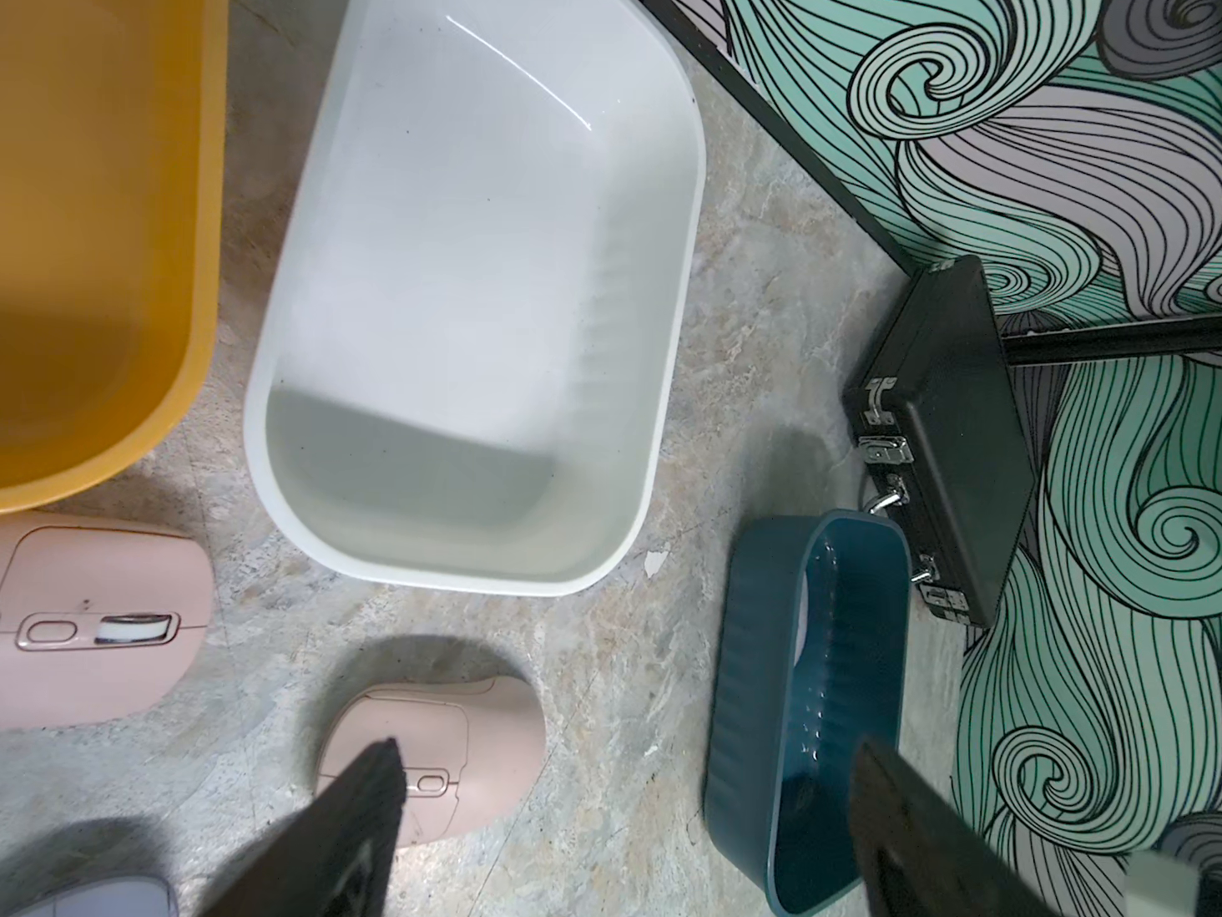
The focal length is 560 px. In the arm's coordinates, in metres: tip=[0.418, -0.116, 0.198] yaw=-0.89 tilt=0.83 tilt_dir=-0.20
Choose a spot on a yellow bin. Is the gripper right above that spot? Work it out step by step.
Yellow bin: pixel (8, 189)
Going straight down, the gripper lands at: (342, 576)
Error right in the picture ≈ -0.097 m
Error up in the picture ≈ 0.125 m
Picture right, in the arm's axes = (cos(yaw), sin(yaw)) = (cos(-0.89), sin(-0.89)) = (0.629, -0.777)
Picture up, in the arm's axes = (-sin(yaw), cos(yaw)) = (0.777, 0.629)
Move = error right · picture right + error up · picture up = -0.097 · (0.629, -0.777) + 0.125 · (0.777, 0.629) = (0.036, 0.154) m
New position = tip + move = (0.418, -0.116) + (0.036, 0.154) = (0.454, 0.038) m
Distance to move = √(0.036² + 0.154²) = 0.158 m
Lined up (within 0.02 m)? 0.158 ≥ 0.02, so no
